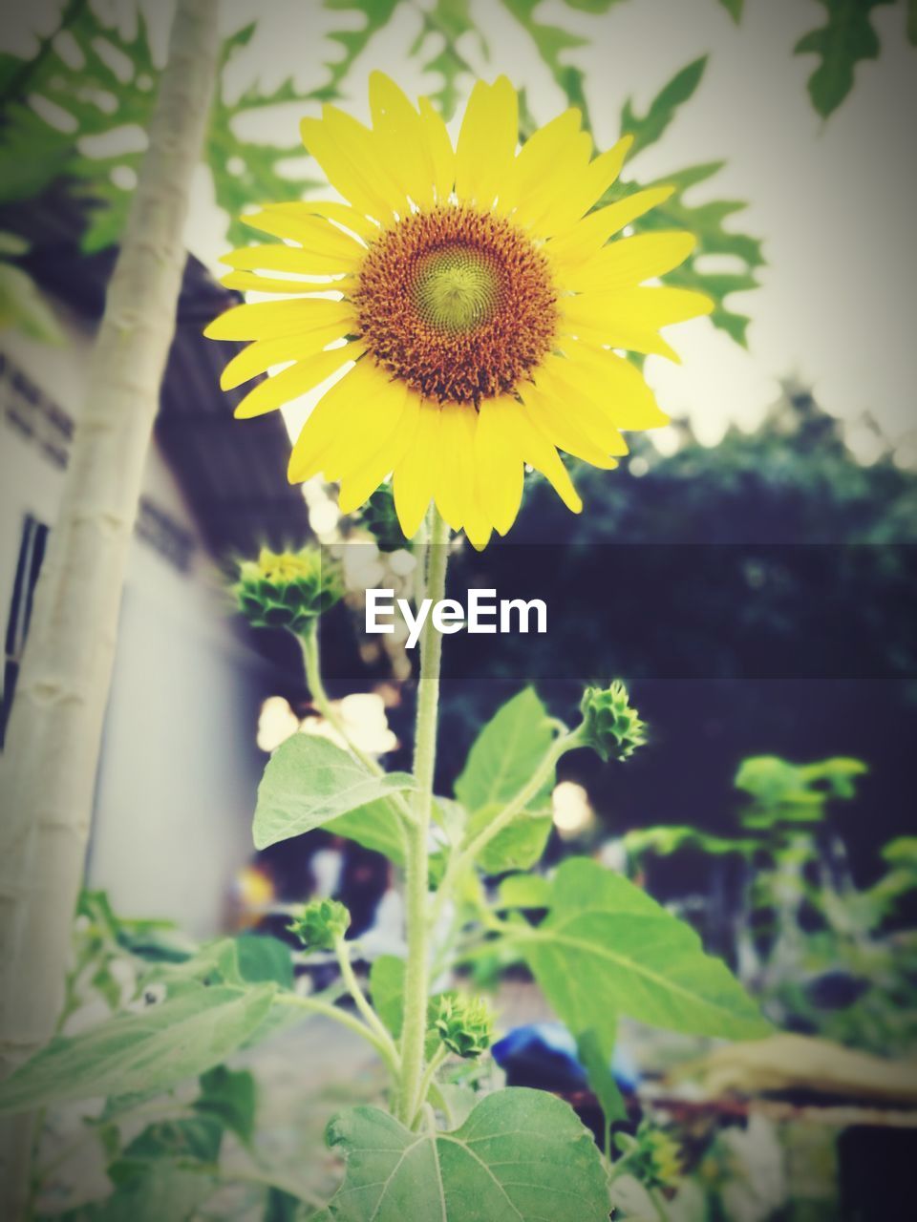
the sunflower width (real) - 16.1 centimeters.
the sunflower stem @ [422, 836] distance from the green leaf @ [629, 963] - 10.0 centimeters.
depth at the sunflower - 34.7 centimeters.
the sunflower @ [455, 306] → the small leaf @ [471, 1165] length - 26.4 centimeters.
